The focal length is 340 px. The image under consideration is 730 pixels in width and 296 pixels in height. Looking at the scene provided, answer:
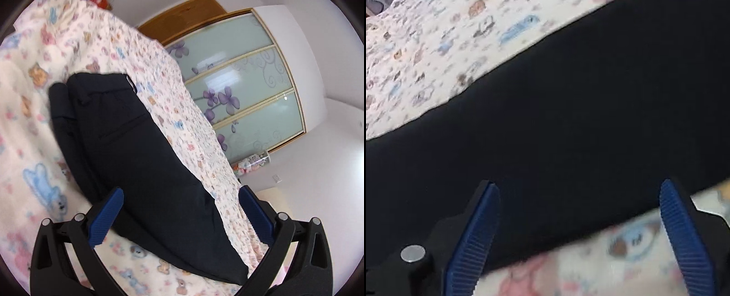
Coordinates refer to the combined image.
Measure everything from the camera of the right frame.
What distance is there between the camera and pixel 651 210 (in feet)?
0.46

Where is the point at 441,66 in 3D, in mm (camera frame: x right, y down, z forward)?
(-139, -101, 413)

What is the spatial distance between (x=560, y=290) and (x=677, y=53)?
13.7 centimetres

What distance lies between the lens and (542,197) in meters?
0.18

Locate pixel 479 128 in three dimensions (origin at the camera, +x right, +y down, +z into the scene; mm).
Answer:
(-53, -14, 260)

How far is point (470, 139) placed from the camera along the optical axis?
263mm

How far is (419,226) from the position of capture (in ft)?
0.83

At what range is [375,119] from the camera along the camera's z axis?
504 mm

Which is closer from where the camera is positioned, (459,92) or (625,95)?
(625,95)

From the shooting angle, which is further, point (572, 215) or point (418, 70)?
point (418, 70)

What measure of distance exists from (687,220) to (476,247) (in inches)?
2.44

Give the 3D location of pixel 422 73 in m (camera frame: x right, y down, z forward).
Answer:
(-0.177, -0.099, 0.445)

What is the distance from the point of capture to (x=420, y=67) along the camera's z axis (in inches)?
18.04

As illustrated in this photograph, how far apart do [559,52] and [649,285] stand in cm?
17.1

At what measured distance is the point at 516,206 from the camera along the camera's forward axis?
191mm

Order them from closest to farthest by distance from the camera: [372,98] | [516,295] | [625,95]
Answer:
[516,295], [625,95], [372,98]

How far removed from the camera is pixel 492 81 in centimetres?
28.0

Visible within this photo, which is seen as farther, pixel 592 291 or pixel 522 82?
pixel 522 82

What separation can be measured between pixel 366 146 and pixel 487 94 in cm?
21.9

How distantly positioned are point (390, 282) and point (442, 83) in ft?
1.12

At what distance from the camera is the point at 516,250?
0.17m

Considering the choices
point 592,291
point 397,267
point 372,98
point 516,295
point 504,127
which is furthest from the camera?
point 372,98

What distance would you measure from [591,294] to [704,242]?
73mm
